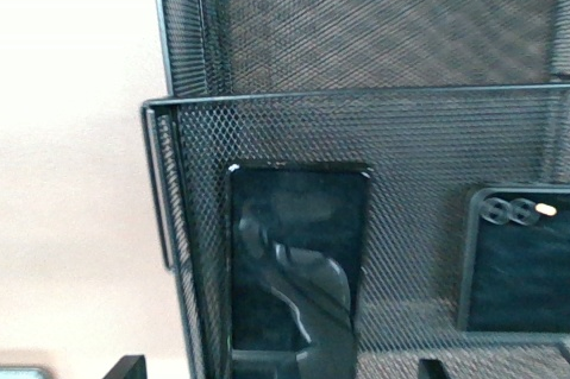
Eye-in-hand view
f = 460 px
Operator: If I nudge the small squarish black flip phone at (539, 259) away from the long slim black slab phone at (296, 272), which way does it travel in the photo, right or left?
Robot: Right.
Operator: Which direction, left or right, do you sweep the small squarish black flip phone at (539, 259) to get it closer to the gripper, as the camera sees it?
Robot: Left.
